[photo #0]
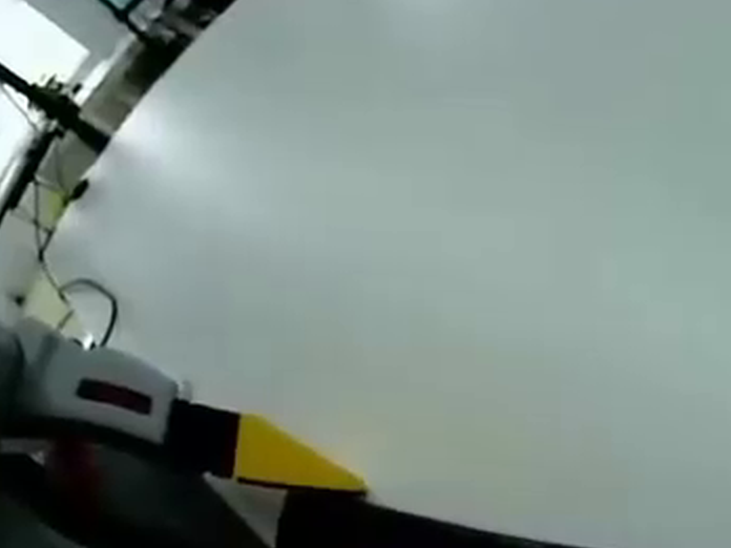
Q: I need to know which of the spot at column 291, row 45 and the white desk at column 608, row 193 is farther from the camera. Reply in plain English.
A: From the camera's viewpoint, the farther of the spot at column 291, row 45 and the white desk at column 608, row 193 is the spot at column 291, row 45.
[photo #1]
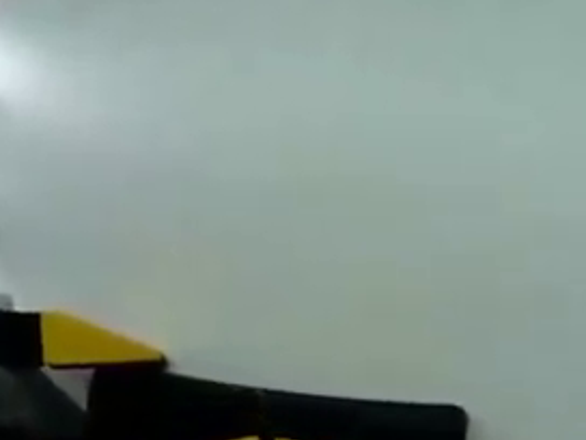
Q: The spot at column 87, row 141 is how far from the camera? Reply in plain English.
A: Judging by eye, the spot at column 87, row 141 is 25.3cm from the camera.
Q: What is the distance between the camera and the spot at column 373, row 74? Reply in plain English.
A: In this image, the depth of the spot at column 373, row 74 is roughly 15.6cm.
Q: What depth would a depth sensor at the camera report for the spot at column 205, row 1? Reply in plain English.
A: The camera sees the spot at column 205, row 1 at a depth of 22.4cm.
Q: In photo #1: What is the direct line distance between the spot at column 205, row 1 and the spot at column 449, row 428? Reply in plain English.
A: In the real scene, the spot at column 205, row 1 and the spot at column 449, row 428 are separated by 22.7cm, point to point.
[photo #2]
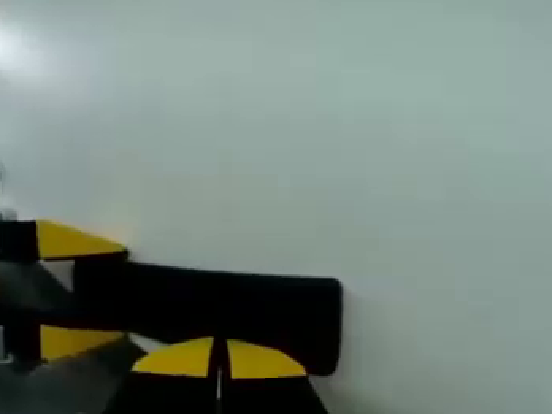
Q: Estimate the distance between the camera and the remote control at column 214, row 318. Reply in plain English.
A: The remote control at column 214, row 318 sits 12.9cm from the camera.
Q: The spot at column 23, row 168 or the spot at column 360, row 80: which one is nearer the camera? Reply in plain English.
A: Between the spot at column 23, row 168 and the spot at column 360, row 80, the one that comes first in depth is the spot at column 360, row 80.
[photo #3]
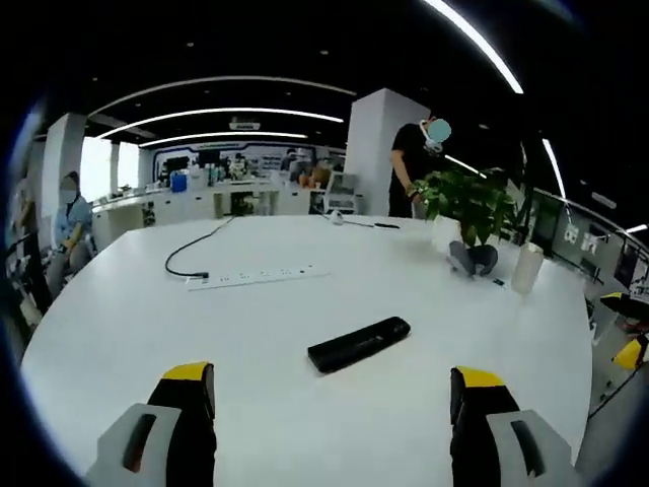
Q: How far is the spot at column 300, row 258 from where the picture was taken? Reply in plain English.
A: The image puts the spot at column 300, row 258 at a depth of 52.7cm.
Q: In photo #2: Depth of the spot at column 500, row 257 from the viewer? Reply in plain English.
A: In camera coordinates, the spot at column 500, row 257 has a depth of 10.2cm.
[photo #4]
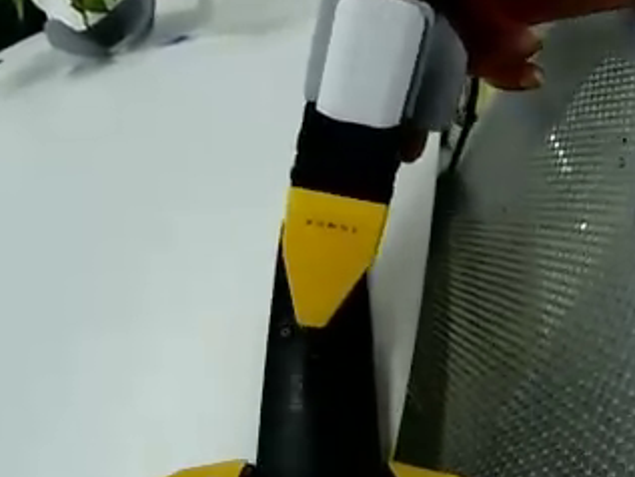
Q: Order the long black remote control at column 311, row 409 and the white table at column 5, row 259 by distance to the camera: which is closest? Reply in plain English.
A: Measured from the camera, the closer of the long black remote control at column 311, row 409 and the white table at column 5, row 259 is the long black remote control.
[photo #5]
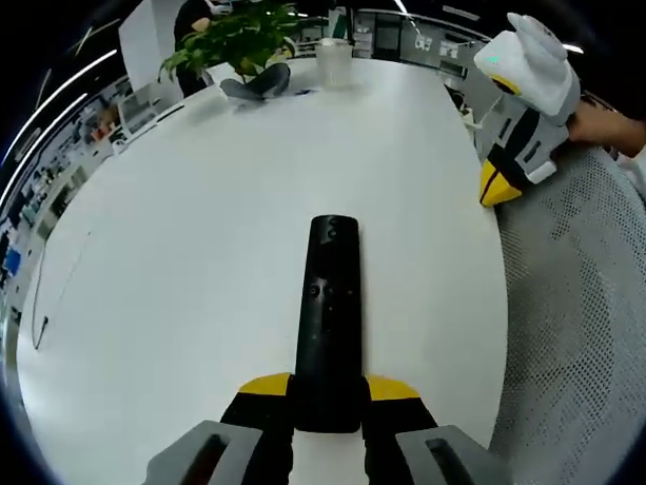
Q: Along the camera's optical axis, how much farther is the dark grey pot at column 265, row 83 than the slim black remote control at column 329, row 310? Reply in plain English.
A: The difference in camera distance, the dark grey pot at column 265, row 83 minus the slim black remote control at column 329, row 310, is 32.6cm.
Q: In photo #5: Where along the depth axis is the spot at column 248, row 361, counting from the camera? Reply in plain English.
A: The distance from the camera to the spot at column 248, row 361 is 12.7cm.
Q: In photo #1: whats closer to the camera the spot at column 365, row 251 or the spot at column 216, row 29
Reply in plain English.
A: For the spot at column 365, row 251 versus the spot at column 216, row 29, closer to the camera is the spot at column 365, row 251.
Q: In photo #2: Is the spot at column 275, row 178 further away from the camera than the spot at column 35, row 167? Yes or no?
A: no
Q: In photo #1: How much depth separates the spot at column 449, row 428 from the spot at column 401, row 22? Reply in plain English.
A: From the viewpoint, the spot at column 401, row 22 is farther than the spot at column 449, row 428 by approximately 5.1cm.
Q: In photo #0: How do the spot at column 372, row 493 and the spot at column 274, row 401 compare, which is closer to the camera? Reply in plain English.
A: Of the spot at column 372, row 493 and the spot at column 274, row 401, the camera is closer to the spot at column 372, row 493.
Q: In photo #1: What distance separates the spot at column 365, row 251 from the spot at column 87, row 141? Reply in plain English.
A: Straight-line distance, the spot at column 365, row 251 to the spot at column 87, row 141: 19.3cm.
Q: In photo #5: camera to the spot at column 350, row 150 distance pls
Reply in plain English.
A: Looking through the camera, the spot at column 350, row 150 is about 26.5cm away.
